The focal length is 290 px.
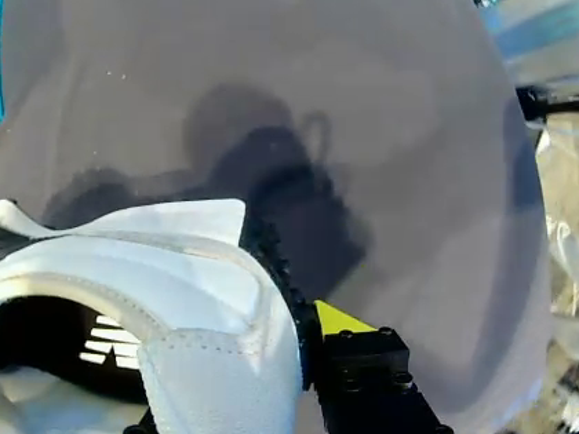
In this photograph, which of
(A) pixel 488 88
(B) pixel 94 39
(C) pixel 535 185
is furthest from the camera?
(C) pixel 535 185

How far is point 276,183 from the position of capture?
28.1 centimetres

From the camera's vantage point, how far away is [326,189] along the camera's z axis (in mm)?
286

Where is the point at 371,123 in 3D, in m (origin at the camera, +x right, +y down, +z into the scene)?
(0.084, -0.094, 0.277)

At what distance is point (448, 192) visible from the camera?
297mm

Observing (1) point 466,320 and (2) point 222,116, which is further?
(1) point 466,320

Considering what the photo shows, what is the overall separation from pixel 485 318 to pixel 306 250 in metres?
0.30

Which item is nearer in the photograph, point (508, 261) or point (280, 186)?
point (280, 186)

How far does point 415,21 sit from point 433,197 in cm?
20.8

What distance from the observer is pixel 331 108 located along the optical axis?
27.1 centimetres

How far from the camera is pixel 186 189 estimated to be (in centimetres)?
27.6

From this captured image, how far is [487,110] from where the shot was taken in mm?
283

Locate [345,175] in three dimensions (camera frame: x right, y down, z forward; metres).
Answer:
(0.056, -0.041, 0.285)

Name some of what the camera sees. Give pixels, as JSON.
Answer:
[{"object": "shoe", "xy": [128, 283]}]

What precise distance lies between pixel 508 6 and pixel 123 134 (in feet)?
2.66

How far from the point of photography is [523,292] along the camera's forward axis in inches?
13.36

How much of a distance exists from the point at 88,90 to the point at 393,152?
1.126 ft

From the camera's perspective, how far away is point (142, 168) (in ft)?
0.88
